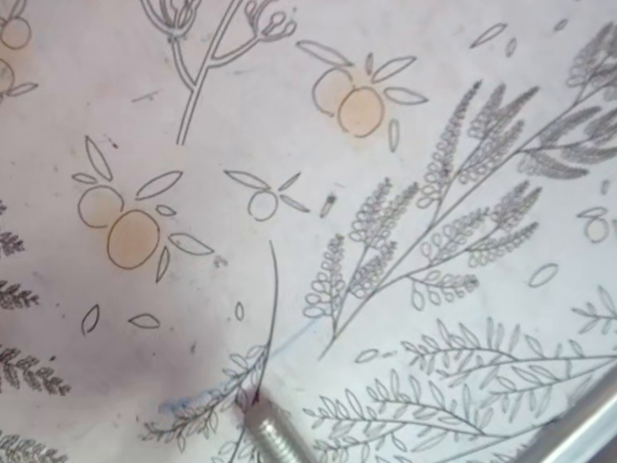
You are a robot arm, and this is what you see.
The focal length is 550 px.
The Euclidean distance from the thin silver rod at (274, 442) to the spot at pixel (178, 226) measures 6 cm.
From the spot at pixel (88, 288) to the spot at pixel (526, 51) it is 11 cm.
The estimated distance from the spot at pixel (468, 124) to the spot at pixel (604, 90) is 3 cm.
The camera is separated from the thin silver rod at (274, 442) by 14 cm.
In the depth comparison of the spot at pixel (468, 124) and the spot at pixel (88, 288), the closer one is the spot at pixel (88, 288).
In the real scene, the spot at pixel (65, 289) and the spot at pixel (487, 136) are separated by 10 cm, point to point.
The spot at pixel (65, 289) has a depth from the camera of 11 cm.
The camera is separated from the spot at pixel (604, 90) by 15 cm.
